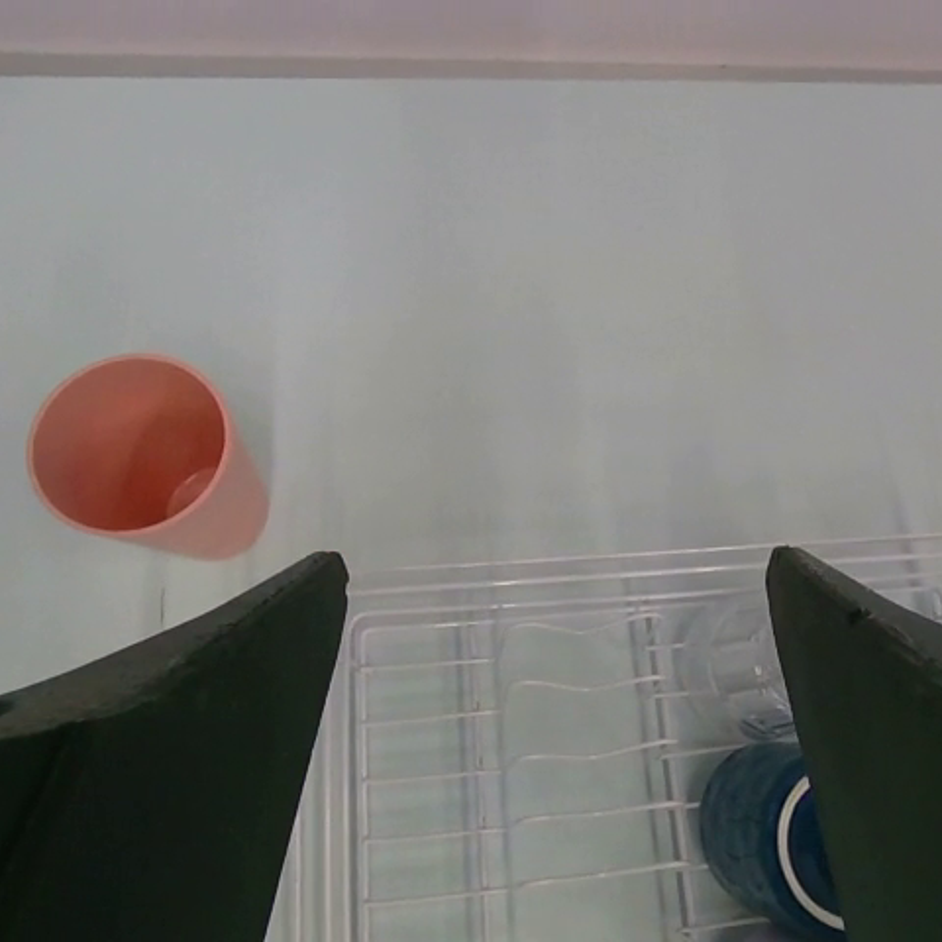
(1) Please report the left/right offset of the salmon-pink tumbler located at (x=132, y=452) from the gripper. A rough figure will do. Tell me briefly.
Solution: Roughly 9 in left.
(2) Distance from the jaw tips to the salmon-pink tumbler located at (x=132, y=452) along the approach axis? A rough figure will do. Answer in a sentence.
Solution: The salmon-pink tumbler located at (x=132, y=452) is 7 in ahead.
